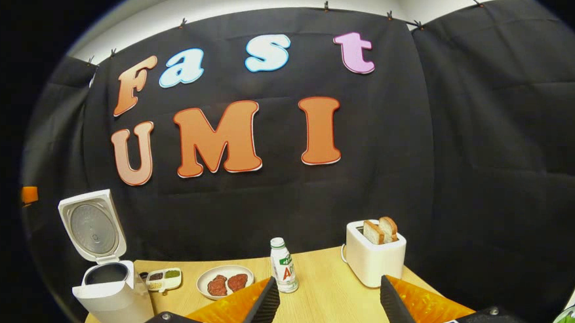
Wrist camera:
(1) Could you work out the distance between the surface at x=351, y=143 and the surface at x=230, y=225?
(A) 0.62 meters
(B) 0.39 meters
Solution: (A)
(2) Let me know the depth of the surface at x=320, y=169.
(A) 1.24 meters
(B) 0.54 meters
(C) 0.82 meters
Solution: (C)
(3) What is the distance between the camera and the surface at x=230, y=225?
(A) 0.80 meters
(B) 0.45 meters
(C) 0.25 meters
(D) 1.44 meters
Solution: (A)
